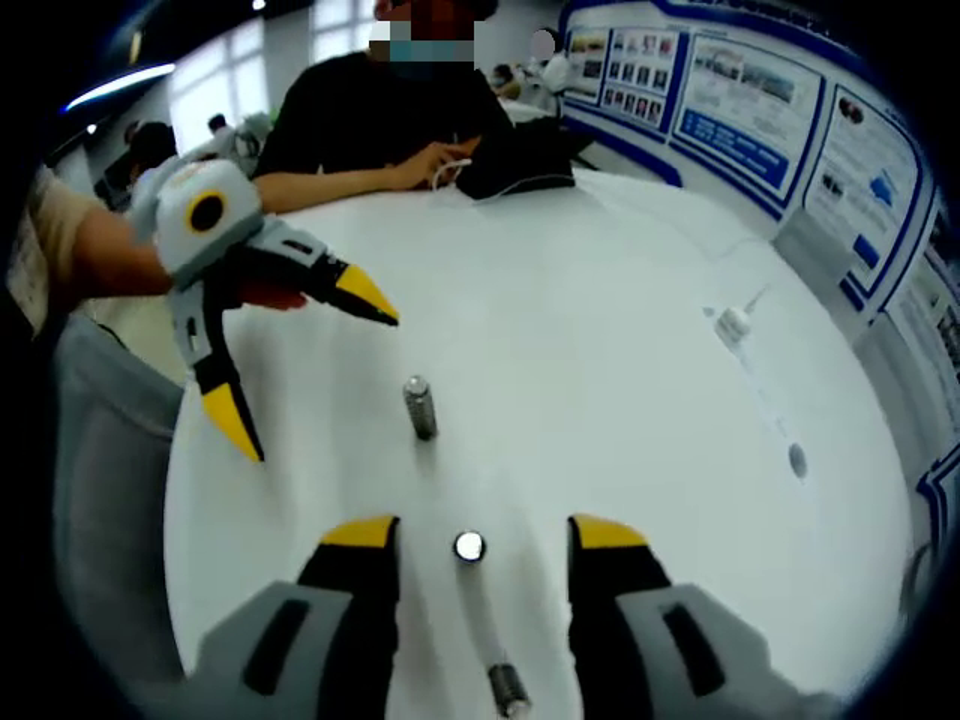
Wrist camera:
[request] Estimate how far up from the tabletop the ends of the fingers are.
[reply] 5.7 centimetres
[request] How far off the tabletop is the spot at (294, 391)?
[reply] 0.0 centimetres
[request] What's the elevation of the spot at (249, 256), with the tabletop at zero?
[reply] 10.9 centimetres
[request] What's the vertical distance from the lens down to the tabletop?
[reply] 19.4 centimetres
